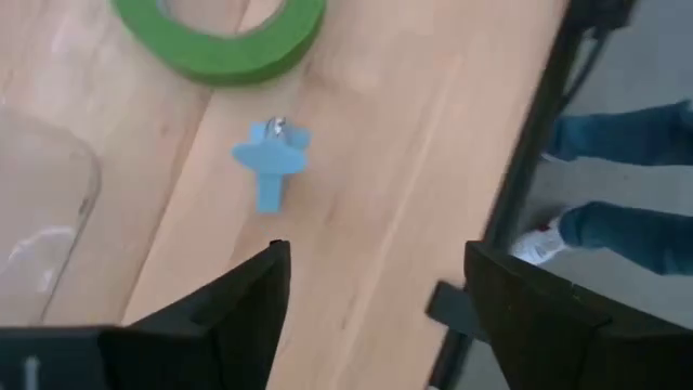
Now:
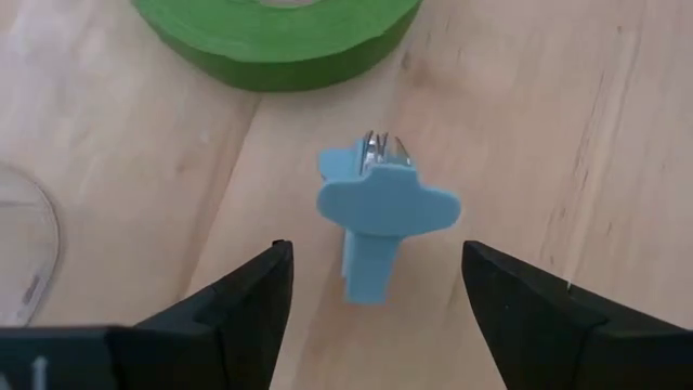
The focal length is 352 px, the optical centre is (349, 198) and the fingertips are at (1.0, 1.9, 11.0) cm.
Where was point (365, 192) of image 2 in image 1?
[259, 152]
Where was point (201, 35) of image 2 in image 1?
[174, 55]
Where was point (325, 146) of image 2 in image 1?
[254, 121]
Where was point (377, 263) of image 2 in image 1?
[272, 192]
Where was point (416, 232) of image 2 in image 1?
[287, 172]
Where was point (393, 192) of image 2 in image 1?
[273, 152]
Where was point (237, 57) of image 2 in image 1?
[195, 69]
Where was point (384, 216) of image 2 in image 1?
[270, 165]
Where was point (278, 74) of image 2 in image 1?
[221, 78]
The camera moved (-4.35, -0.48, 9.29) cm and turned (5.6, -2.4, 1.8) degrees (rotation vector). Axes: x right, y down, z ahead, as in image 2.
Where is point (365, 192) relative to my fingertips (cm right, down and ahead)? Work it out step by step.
In image 1: (259, 152)
Lens distortion: small
With the camera's turn undone = (259, 152) rotated by (-5.6, 2.4, -1.8) degrees = (274, 189)
Shift in x = 274 - 365 = -91 px
Pixels from centre = 274 - 349 = -75 px
Depth = (focal length · move right - pixels from centre · move ahead) / shift = (352 · (-4.35) - (-75) · 9.29) / (-91) = (-1531.2 - (-696.75)) / (-91) = -834.45 / (-91) = 9.2 cm
Right of the camera = (x - centre x) · depth / focal length = (365 - 349) · 9.2 / 352 = 0.4 cm
Down from the camera = (y - centre y) · depth / focal length = (192 - 198) · 9.2 / 352 = -0.2 cm
From the fingertips = (right, down, depth) - fingertips = (0.4, -0.2, 9.2) - (1.0, 1.9, 11.0) = (-0.6, -2.1, -1.8) cm
Would closing now pinch that exact spot? no
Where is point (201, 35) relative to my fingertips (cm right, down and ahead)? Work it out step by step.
In image 1: (174, 55)
Lens distortion: small
With the camera's turn undone = (174, 55) rotated by (-5.6, 2.4, -1.8) degrees = (194, 101)
Shift in y = 101 - 35 = 66 px
Pixels from centre = 101 - 198 = -97 px
Depth = (focal length · move down - pixels from centre · move ahead) / shift = (352 · (-0.48) - (-97) · 9.29) / 66 = (-168.96 - (-901.13)) / 66 = 732.17 / 66 = 11.1 cm
Right of the camera = (x - centre x) · depth / focal length = (201 - 349) · 11.1 / 352 = -4.7 cm
Down from the camera = (y - centre y) · depth / focal length = (35 - 198) · 11.1 / 352 = -5.1 cm
From the fingertips = (right, down, depth) - fingertips = (-4.7, -5.1, 11.1) - (1.0, 1.9, 11.0) = (-5.7, -7.0, 0.1) cm
Would closing now pinch that exact spot? no
